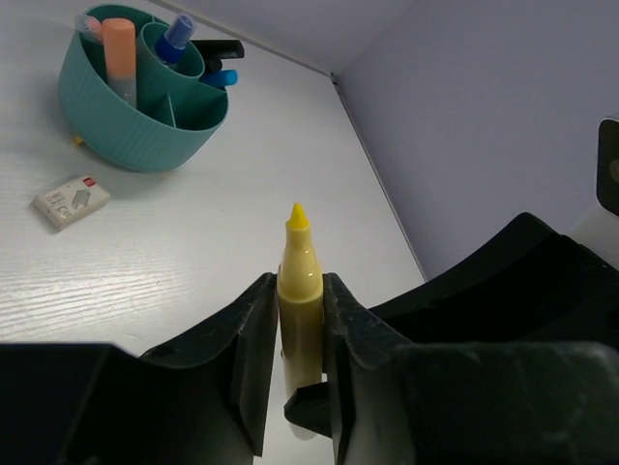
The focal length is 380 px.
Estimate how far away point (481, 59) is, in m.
0.713
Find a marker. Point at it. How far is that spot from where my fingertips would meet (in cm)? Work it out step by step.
Where the fingertips would meet: pixel (297, 279), depth: about 14.9 cm
Marker: pixel (300, 275), depth: about 11.2 cm
Forward = object depth - fingertip depth = 11.2 - 14.9 = -3.7 cm
Right of the fingertips: about 0.2 cm
Down from the fingertips: about -0.5 cm
Straight-line distance = sqrt(forward^2 + right^2 + down^2) = sqrt((-3.7)^2 + 0.2^2 + (-0.5)^2) = 3.7 cm
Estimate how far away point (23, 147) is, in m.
0.332
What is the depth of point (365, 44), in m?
0.857
